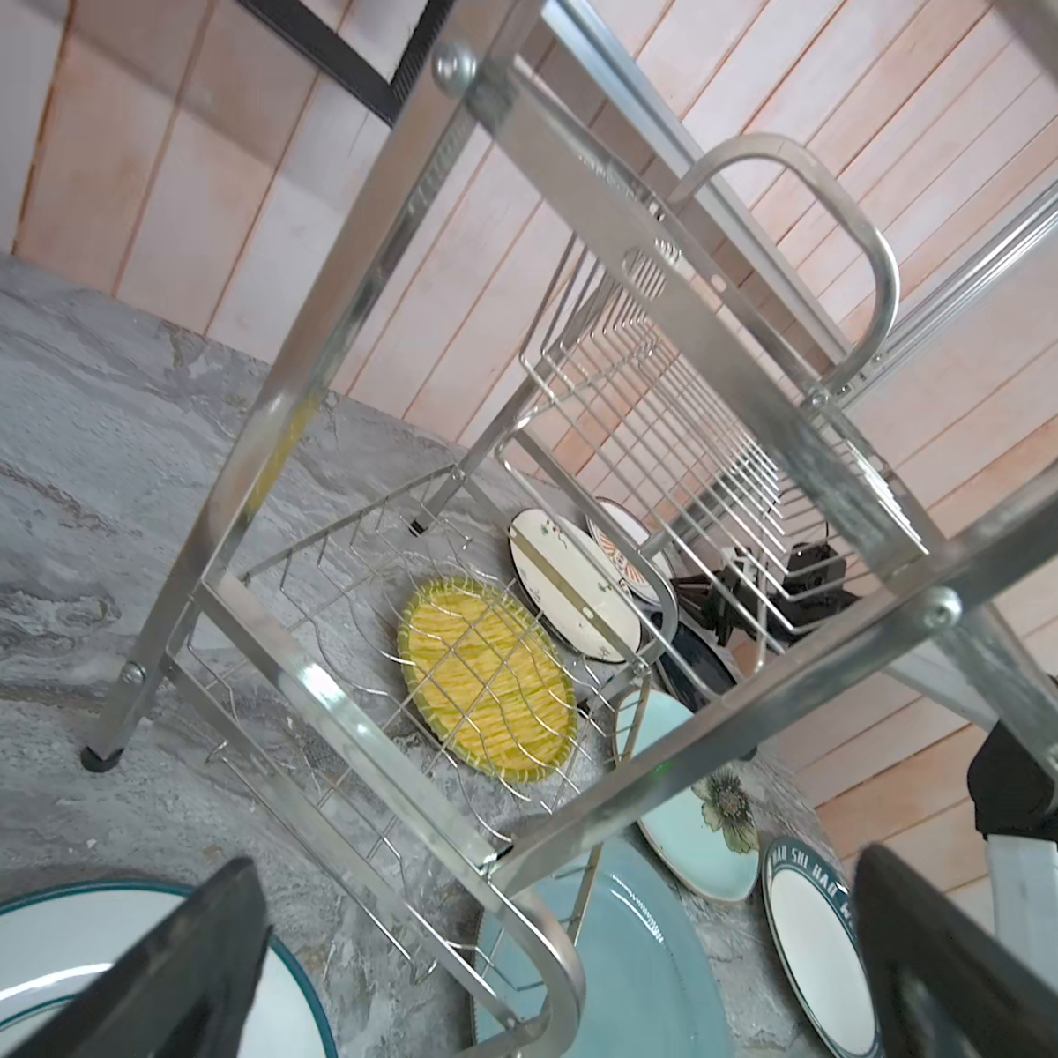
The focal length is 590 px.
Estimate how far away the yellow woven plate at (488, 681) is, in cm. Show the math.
True span ≈ 17.4 cm
Edge pixels: (434, 581), (537, 779)
Span in the image = √((537 − 434)² + (779 − 581)²) = 223 px
Depth = focal length × true span / span in the image = 590 × 17.4 / 223 = 46.0 cm
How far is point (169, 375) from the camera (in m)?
0.477
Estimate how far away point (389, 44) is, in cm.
46.0
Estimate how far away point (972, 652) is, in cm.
15.5
